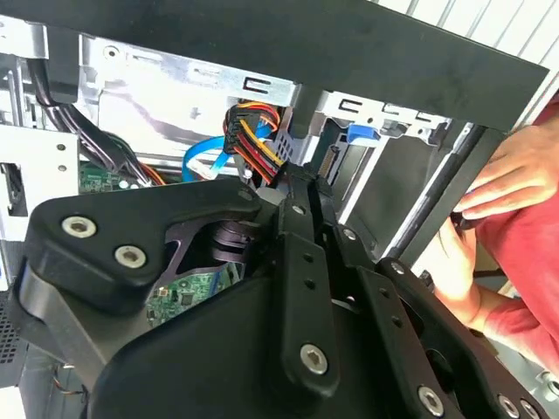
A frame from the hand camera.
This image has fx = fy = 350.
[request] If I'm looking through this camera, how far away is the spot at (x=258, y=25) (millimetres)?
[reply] Roughly 127mm
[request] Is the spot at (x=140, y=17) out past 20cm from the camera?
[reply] No
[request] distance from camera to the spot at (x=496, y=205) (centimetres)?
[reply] Roughly 42.7cm
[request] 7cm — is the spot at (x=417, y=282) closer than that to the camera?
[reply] No
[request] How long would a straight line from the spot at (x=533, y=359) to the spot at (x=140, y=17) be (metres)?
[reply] Roughly 0.816m
